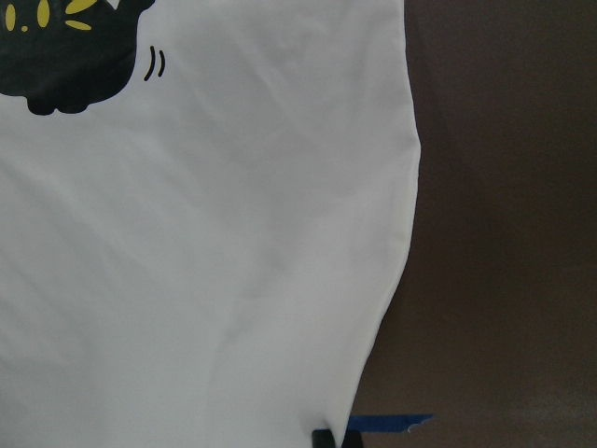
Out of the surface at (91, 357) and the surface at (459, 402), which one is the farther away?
surface at (91, 357)
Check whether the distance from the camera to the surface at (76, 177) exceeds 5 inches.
yes
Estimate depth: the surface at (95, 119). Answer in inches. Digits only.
11.6
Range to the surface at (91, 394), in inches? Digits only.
11.7
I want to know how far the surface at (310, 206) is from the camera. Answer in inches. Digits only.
10.2
